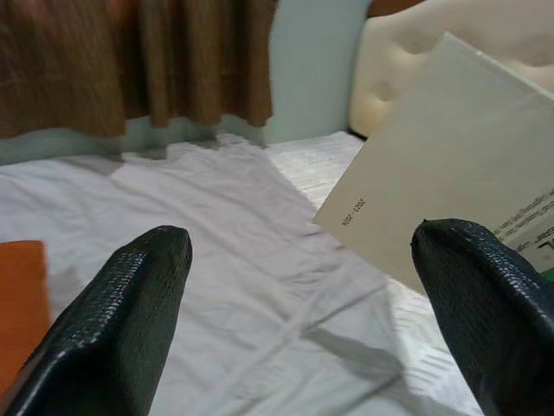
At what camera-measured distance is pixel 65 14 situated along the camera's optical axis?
2.157 feet

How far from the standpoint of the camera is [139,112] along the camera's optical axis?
2.841 feet

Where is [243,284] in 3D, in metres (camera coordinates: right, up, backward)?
(-0.054, -0.117, -0.532)

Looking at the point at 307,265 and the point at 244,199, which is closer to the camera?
the point at 307,265

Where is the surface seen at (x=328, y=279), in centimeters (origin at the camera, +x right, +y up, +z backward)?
(7.1, -10.3, -50.3)

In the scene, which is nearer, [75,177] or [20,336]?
[20,336]

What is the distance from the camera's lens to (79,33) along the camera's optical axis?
676 millimetres

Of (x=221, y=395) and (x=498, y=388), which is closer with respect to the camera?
(x=498, y=388)

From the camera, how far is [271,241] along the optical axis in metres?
0.635

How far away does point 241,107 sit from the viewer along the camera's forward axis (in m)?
0.970

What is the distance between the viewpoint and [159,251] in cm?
7.9

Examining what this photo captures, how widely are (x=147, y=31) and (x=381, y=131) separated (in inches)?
27.26

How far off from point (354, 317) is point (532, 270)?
0.396 m

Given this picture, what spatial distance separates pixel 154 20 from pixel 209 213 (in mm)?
449

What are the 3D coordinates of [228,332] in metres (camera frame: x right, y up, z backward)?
(-0.065, -0.161, -0.453)

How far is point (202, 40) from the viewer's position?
2.705 feet

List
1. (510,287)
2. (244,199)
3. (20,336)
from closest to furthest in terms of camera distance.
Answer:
(510,287)
(20,336)
(244,199)

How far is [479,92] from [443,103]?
23 millimetres

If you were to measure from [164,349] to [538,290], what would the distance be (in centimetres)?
7.7

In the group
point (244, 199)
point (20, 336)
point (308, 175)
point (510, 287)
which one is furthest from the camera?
point (308, 175)

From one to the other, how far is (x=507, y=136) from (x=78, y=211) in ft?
2.351

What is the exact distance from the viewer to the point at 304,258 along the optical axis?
1.947ft

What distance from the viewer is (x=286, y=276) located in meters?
0.549
